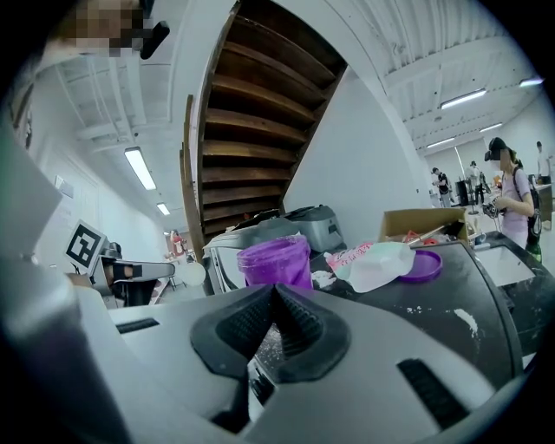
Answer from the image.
**Which one is less deep in the scene, the point at [166, 244] or the point at [281, 183]?**
the point at [281, 183]

**Which one is less deep in the scene, the point at [381, 192] or the point at [239, 199]?**
the point at [381, 192]

**Which one is less deep in the scene, the point at [394, 156] or the point at [346, 263]?**
the point at [346, 263]

**Along the viewing direction, how far away is the point at [171, 192]?**
9.4 feet

**Could you work out the distance between the point at [281, 183] and the point at [166, 244]?**
13.2 feet

